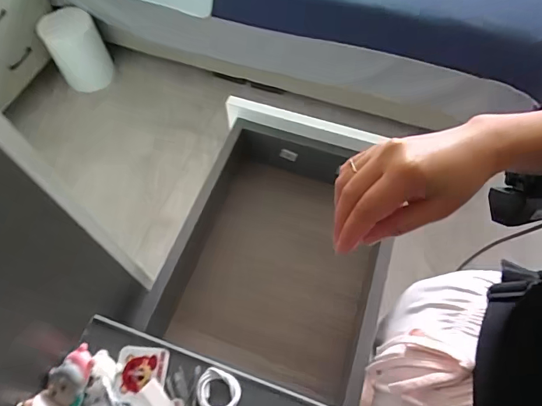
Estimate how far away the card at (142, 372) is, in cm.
45.1
